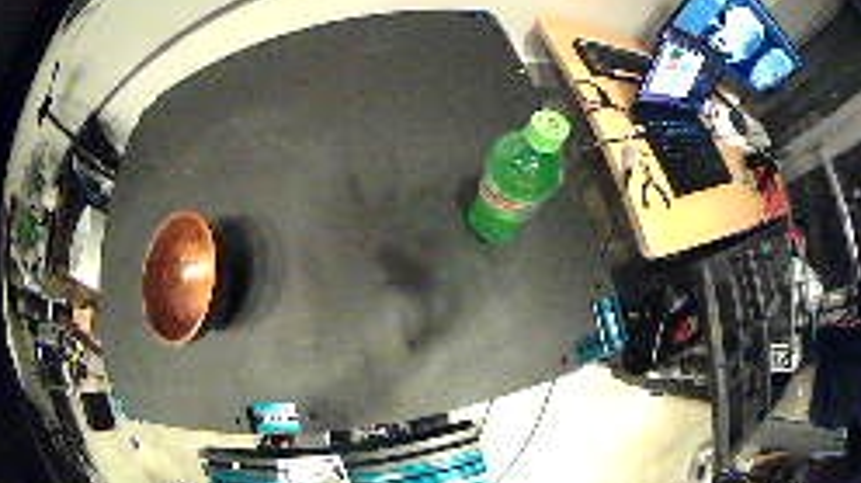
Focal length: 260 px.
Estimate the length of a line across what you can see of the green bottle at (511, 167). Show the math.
Actual span ≈ 7.0 cm
Edges: (490, 148), (547, 199)
Apparent span = √((547 - 490)² + (199 - 148)²) = 76 px
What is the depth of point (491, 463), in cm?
98.8
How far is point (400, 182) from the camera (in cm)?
39.2
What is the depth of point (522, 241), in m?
0.39
